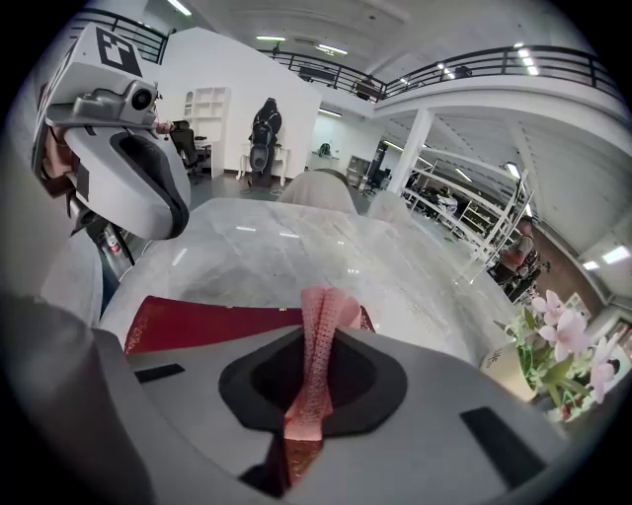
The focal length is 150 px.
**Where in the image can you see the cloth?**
(318, 335)

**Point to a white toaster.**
I can't see the white toaster here.

